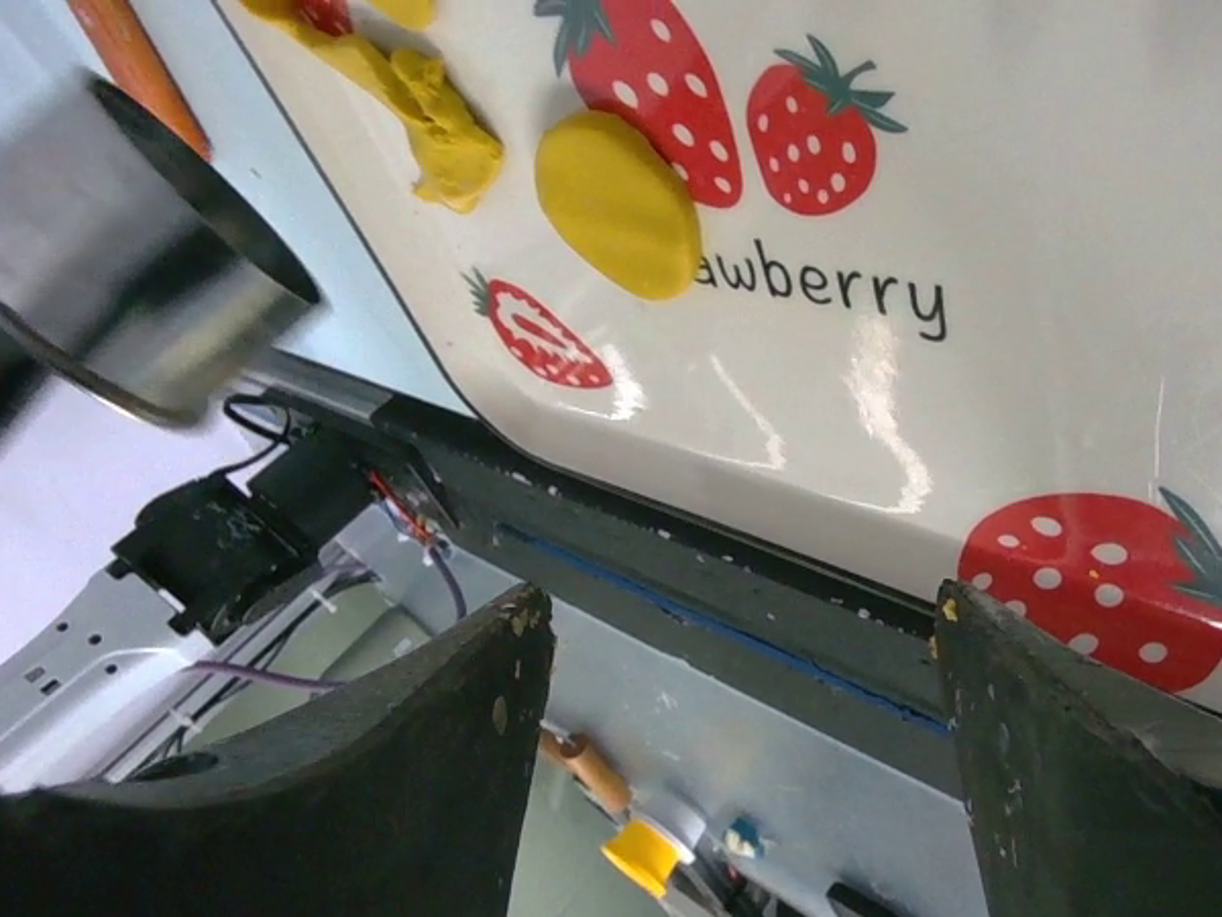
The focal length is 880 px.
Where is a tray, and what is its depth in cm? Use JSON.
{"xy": [1123, 347], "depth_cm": 17.5}
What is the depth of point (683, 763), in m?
0.67
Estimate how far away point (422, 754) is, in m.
0.09
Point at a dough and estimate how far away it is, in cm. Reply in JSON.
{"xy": [614, 198], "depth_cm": 23.0}
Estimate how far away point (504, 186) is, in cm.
26.7
